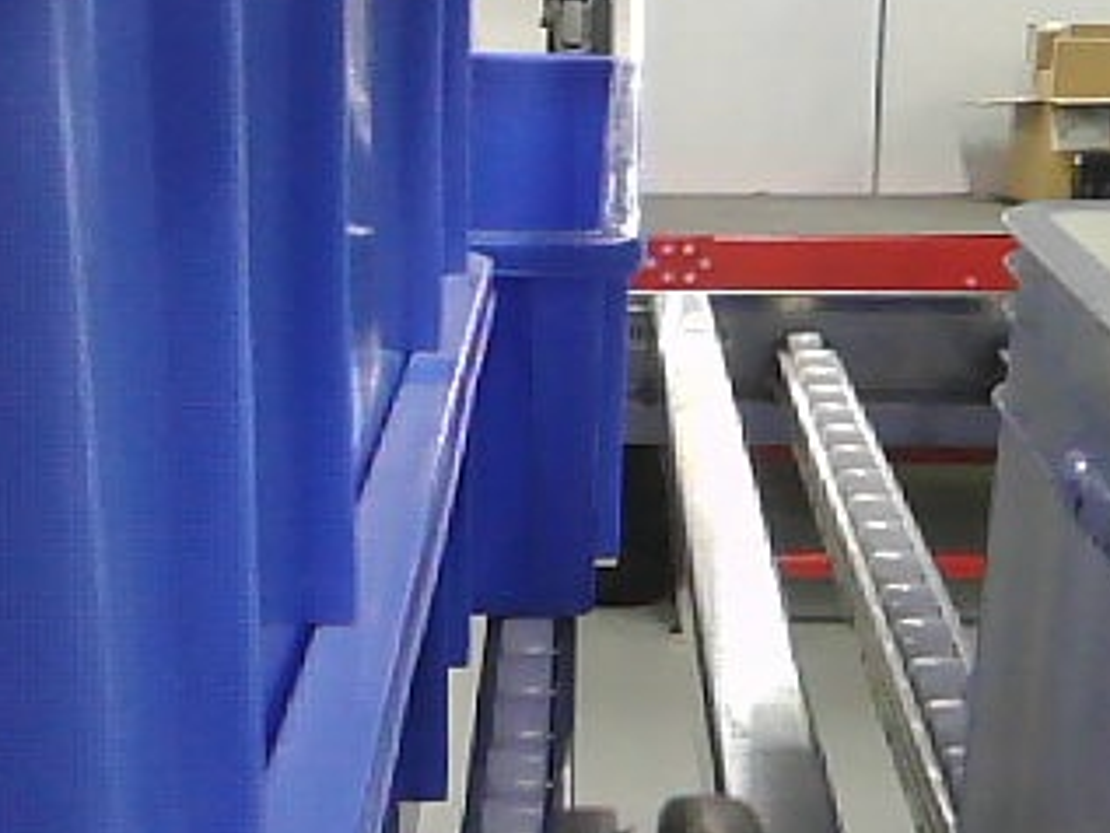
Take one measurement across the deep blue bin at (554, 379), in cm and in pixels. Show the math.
True size ≈ 24.8 cm
Opposite edges: (553, 614), (557, 58)
Size in the image = √((557 − 553)² + (614 − 58)²) = 556 px
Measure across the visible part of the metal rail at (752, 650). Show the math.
True size ≈ 3.9 cm
Opposite edges: (697, 664), (789, 641)
Size in the image = √((789 − 697)² + (664 − 641)²) = 95 px
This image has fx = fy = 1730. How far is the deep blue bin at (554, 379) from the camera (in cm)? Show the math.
Distance = focal length × true size / size in the image = 1730 × 24.8 / 556 = 77.2 cm
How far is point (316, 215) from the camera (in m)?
0.305
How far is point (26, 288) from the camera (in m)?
0.188
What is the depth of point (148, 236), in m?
0.213
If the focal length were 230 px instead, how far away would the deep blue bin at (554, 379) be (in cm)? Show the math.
Distance = focal length × true size / size in the image = 230 × 24.8 / 556 = 10.3 cm
